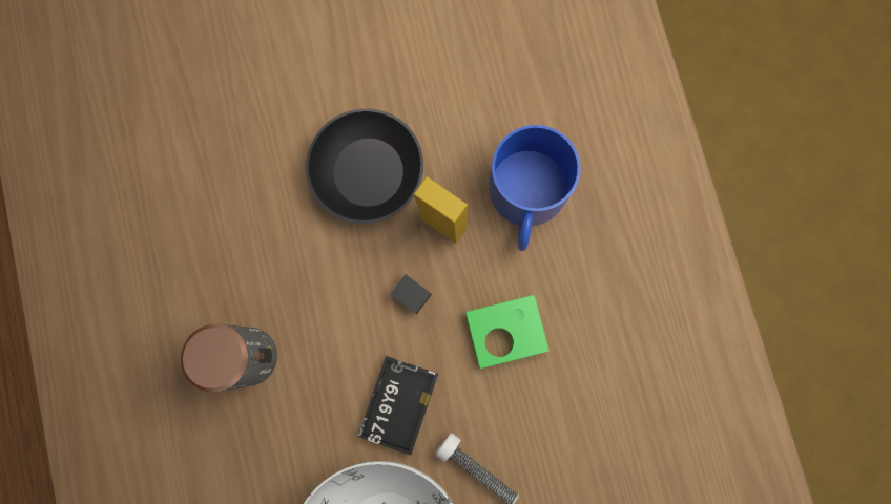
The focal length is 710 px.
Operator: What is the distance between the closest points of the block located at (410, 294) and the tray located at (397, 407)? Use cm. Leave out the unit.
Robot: 5.5
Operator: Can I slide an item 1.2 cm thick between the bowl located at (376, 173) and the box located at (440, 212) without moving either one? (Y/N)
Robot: Y
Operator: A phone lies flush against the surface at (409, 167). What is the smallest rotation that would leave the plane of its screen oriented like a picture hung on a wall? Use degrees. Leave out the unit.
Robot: 46
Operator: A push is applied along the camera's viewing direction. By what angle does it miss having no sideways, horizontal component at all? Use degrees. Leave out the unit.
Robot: 8
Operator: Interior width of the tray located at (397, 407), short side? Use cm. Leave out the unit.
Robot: 5.5
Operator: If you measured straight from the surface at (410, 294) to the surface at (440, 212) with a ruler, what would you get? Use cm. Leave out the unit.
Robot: 14.2
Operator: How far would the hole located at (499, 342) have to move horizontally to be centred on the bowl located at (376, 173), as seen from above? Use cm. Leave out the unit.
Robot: 24.9
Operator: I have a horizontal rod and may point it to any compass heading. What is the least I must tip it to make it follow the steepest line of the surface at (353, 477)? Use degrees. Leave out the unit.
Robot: 60
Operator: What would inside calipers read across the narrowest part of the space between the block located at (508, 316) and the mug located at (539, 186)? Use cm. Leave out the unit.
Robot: 5.2
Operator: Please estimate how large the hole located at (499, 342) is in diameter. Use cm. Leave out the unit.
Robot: 3.2
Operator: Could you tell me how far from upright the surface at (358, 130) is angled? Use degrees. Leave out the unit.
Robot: 46
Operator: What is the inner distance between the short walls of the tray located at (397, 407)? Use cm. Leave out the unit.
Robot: 8.5
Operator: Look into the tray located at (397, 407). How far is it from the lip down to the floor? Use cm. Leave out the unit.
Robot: 1.0
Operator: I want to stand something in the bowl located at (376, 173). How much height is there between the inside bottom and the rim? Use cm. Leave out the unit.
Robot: 3.1
